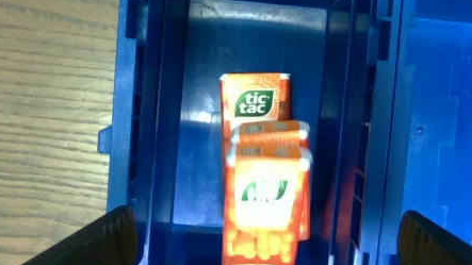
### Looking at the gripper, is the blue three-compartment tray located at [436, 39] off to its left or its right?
right

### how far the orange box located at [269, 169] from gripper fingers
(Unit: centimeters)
around 5.7cm

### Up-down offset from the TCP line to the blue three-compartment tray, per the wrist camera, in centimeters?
up: 1.8cm

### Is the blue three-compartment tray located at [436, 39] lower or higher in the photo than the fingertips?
higher

